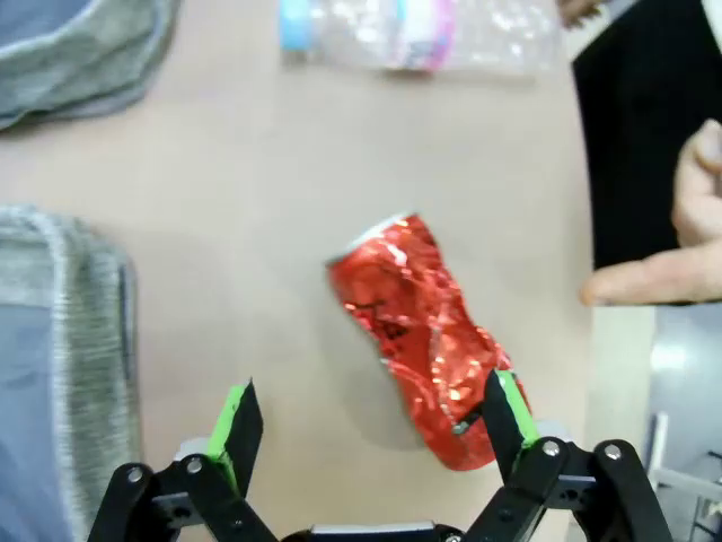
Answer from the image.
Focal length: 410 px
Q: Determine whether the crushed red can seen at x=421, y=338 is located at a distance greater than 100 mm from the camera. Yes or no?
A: Yes.
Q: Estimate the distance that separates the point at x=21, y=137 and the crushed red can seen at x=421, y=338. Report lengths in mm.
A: 267
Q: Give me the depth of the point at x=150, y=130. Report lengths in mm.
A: 205
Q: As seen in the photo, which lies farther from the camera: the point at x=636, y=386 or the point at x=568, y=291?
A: point at x=636, y=386
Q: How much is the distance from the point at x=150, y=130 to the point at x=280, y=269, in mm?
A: 112
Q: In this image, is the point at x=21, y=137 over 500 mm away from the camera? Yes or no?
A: No.
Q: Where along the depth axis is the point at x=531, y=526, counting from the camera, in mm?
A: 68
